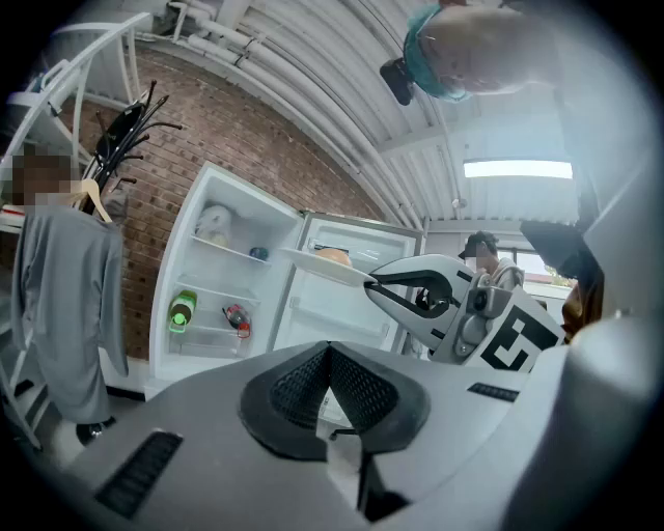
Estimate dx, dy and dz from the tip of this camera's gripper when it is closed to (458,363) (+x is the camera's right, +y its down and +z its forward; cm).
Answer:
(12.0, 4.6, 0.7)

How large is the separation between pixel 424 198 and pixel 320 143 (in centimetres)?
199.1

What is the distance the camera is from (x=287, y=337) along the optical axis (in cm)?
59.2

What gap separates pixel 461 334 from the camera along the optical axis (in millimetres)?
116

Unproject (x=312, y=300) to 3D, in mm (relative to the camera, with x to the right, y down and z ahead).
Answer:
(-73, 137, 601)

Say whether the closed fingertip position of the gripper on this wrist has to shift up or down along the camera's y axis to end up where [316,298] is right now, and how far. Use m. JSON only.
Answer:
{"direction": "down", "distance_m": 0.075}

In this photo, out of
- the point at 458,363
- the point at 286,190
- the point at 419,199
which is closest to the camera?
the point at 458,363

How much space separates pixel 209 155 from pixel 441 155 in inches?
93.26

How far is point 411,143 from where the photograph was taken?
1.25 m

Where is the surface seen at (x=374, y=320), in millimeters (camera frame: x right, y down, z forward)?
(151, 200, 531)

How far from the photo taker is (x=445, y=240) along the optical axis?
274.8cm

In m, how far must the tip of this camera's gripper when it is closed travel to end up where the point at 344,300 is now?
0.47

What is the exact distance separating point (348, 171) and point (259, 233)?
1.42 meters

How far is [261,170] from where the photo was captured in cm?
107.1

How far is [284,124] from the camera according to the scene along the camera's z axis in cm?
112.9

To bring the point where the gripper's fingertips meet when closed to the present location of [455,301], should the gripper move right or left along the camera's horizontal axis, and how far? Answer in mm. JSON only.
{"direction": "right", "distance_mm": 116}

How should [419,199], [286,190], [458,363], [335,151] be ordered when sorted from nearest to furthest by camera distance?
[458,363] → [286,190] → [335,151] → [419,199]

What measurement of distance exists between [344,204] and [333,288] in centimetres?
148.7

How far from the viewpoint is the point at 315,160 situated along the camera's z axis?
1.43m

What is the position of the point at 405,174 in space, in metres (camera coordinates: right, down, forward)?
(1.093, -1.349, 2.016)

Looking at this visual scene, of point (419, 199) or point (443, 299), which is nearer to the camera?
point (443, 299)

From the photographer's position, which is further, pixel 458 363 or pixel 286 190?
pixel 286 190

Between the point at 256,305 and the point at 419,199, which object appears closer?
the point at 256,305

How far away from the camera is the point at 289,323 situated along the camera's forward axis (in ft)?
1.98

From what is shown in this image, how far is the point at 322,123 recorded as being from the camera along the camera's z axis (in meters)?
1.13

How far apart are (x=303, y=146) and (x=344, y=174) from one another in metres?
0.64

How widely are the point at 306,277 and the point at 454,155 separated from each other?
2190 mm
